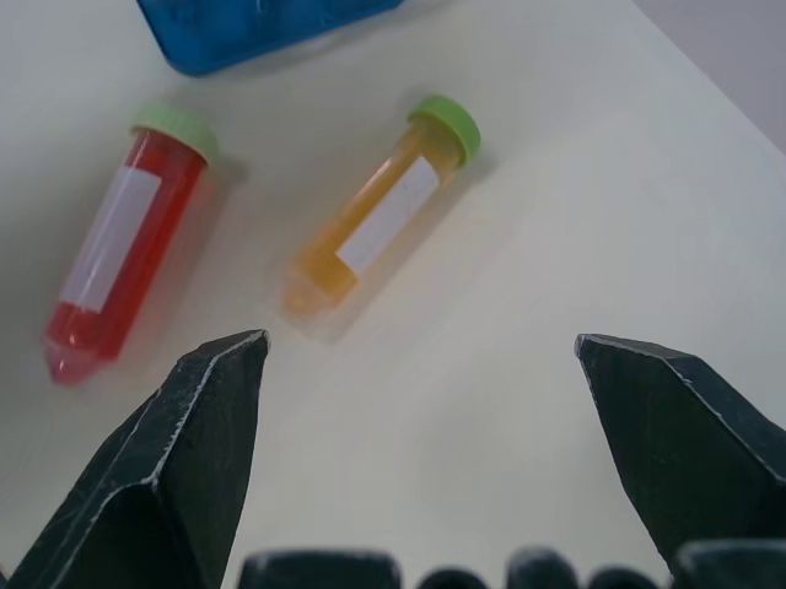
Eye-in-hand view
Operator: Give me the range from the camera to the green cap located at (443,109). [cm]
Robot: That's 20.3 cm.
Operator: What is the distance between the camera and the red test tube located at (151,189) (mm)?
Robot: Approximately 186 mm.
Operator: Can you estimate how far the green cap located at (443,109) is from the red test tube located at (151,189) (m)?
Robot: Around 0.122 m.
